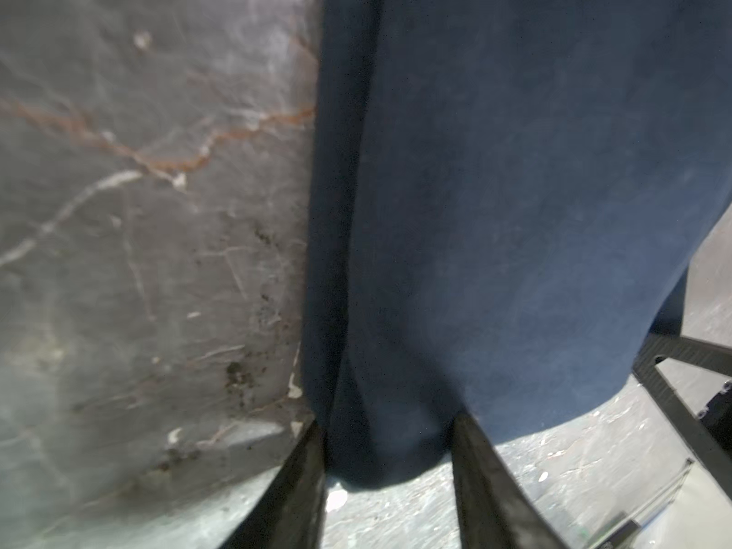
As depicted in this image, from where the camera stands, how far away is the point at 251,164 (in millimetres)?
67

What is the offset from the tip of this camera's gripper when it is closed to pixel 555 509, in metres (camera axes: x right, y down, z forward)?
(0.136, 0.116, 0.128)

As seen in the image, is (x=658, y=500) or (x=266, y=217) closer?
(x=266, y=217)

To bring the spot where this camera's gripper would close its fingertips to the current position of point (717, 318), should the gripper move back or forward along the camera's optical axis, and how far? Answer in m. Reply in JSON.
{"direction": "forward", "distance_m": 0.177}

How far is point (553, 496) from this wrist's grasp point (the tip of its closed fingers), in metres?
0.20

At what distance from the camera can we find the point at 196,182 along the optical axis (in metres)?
0.06

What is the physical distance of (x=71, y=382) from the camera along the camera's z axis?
6.6cm

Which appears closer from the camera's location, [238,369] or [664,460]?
[238,369]

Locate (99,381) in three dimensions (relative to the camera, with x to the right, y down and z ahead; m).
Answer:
(-0.054, 0.020, 0.068)

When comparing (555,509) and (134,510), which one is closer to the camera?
(134,510)

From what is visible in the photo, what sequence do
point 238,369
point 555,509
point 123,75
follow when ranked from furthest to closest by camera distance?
point 555,509 > point 238,369 > point 123,75

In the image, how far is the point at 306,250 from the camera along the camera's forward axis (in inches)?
3.06

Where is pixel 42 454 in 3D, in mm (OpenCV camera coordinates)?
(-65, 34, 68)

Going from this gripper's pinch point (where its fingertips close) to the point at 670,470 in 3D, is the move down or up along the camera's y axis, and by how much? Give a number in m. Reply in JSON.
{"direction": "down", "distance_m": 0.201}

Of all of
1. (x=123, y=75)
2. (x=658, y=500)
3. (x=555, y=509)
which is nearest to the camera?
(x=123, y=75)

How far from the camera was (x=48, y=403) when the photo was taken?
0.07m

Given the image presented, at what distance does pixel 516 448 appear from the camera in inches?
6.34

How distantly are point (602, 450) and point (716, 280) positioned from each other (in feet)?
0.54

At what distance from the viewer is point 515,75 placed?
0.187ft

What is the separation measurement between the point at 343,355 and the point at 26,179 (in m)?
0.07

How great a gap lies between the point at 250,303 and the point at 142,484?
0.158ft

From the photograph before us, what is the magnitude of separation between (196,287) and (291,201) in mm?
27

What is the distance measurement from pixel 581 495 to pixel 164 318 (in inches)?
12.69

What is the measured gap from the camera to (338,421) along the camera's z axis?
0.290ft

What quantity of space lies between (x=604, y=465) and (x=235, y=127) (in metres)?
0.34

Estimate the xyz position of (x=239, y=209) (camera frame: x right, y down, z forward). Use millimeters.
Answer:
(-27, -13, 69)

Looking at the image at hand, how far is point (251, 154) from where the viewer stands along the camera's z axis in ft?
0.22
